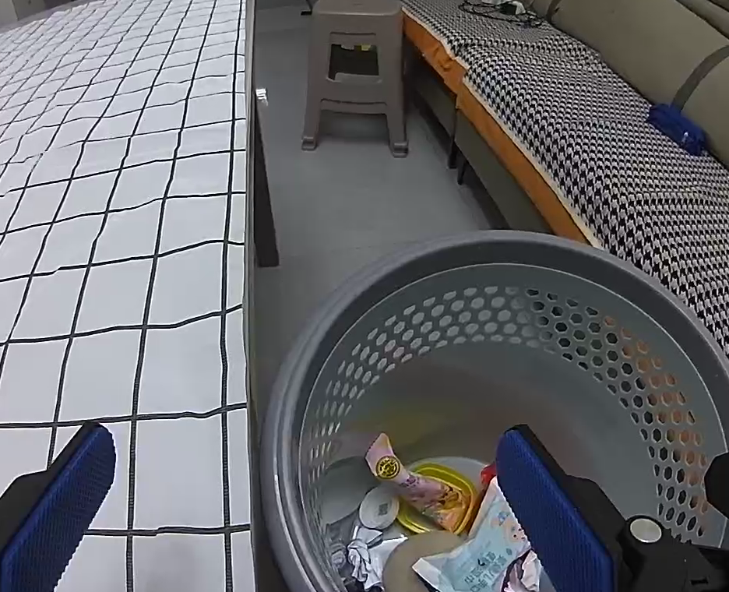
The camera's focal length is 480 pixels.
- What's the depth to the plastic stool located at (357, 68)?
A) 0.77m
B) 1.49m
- B
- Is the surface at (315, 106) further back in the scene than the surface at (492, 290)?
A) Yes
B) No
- A
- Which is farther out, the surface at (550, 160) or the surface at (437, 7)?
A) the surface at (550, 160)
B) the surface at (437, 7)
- B
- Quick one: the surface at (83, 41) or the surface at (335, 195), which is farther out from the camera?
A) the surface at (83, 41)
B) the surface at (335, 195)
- B
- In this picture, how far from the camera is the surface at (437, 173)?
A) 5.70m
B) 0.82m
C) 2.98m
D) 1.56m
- D
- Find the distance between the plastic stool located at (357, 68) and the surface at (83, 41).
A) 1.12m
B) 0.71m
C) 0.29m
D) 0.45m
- A
